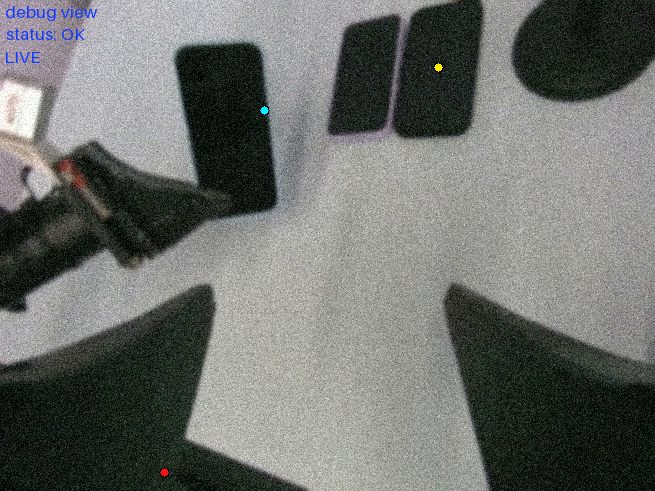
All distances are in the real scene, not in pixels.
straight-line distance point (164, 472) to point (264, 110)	12 inches
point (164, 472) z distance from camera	4 inches
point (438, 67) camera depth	16 inches
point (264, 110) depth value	14 inches
